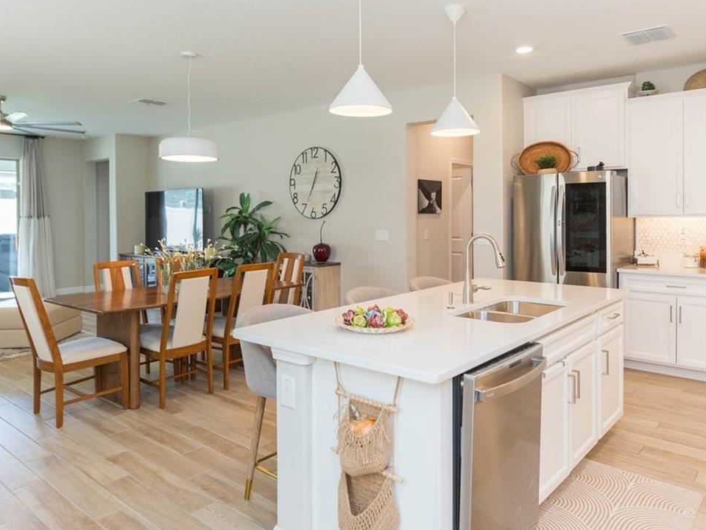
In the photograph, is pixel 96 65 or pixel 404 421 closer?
pixel 404 421

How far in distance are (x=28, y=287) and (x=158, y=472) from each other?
1506 mm

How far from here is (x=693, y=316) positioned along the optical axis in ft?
14.2

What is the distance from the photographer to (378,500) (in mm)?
1948

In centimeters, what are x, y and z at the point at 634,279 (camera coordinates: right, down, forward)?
(237, 11, 459)

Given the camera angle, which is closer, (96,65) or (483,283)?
(483,283)

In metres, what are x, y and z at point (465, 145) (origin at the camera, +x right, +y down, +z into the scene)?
(1.55, -1.65, 7.42)

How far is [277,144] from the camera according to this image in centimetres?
690

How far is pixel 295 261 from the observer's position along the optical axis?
523 centimetres

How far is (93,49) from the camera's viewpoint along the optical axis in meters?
4.22

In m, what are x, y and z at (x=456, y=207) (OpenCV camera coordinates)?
(1.40, -0.79, 7.39)

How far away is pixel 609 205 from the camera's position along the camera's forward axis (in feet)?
14.9

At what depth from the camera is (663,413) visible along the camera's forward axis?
3.77 m

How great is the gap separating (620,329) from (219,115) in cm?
545

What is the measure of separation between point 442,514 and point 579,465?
4.95ft

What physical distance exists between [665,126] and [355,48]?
2669 mm

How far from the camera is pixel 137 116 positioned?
23.4 feet

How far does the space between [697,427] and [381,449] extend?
2655mm

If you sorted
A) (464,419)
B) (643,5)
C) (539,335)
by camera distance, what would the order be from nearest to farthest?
(464,419), (539,335), (643,5)

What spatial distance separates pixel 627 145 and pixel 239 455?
13.0ft

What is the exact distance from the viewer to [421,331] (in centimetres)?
234

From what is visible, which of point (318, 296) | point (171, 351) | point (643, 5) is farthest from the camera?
point (318, 296)

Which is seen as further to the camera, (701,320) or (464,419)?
(701,320)
